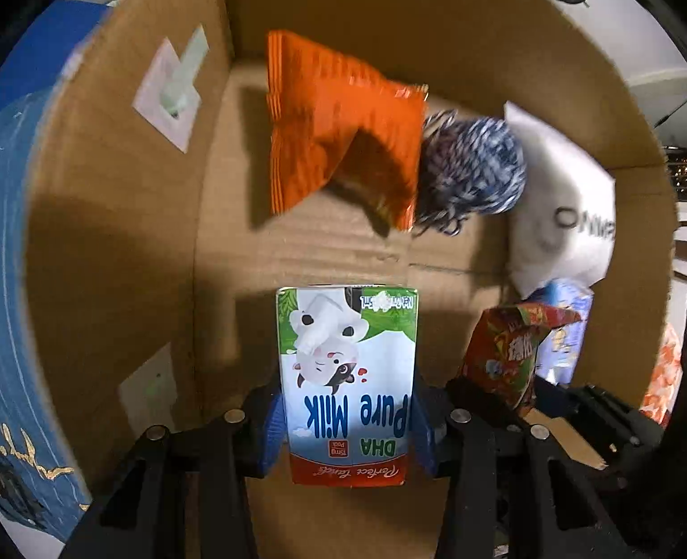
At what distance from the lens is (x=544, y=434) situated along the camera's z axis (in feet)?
0.19

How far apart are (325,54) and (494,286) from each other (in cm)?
18.2

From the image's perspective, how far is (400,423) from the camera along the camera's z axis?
93 millimetres

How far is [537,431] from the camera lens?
60 mm

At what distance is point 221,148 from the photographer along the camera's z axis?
12.9 centimetres

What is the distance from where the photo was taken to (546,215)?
0.13 m

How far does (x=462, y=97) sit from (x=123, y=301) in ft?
0.71

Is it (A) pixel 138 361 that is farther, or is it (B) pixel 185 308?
(B) pixel 185 308

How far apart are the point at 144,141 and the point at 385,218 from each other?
119 millimetres

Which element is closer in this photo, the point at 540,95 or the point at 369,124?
the point at 369,124

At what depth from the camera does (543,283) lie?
14.0 cm

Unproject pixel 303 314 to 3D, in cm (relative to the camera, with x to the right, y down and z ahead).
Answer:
(-1.3, 1.2, 9.2)

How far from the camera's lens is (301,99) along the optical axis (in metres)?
0.09

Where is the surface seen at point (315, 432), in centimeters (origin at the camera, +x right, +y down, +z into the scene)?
(-1.1, 5.8, 9.4)

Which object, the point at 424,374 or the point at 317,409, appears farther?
the point at 424,374

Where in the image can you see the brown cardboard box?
(110, 218)

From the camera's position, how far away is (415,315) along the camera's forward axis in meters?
0.09

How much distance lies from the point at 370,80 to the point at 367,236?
0.280 ft
